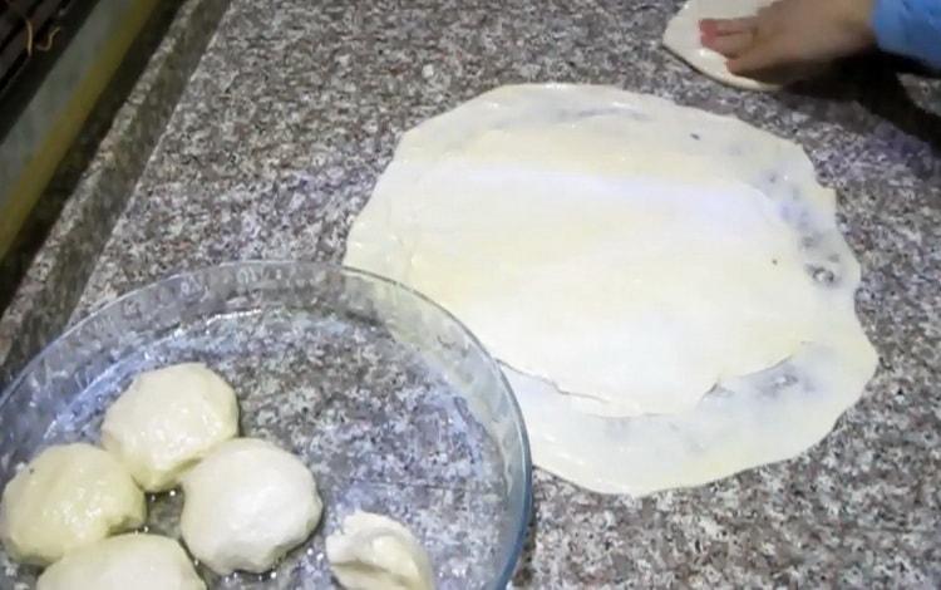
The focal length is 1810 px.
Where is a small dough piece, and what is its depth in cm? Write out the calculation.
Pixel: (247, 506)
Edges: (186, 544), (306, 468)
Span in the image = √((306 - 186)² + (544 - 468)²) = 142 px
Actual span ≈ 6.7 cm
Distance from the camera = focal length · actual span / span in the image = 1810 · 6.7 / 142 = 85.4 cm
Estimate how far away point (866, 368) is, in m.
0.924
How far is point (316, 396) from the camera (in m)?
0.932
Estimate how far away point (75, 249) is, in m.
0.968
